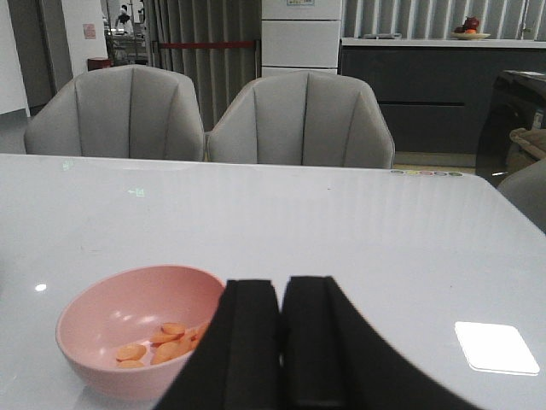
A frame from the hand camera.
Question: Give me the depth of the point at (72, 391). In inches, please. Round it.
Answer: ~13 in

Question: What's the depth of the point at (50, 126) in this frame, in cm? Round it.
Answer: ~114 cm

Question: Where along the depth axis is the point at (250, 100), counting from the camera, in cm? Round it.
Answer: ~115 cm

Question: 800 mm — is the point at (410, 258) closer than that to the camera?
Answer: yes

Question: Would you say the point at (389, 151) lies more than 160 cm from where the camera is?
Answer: no

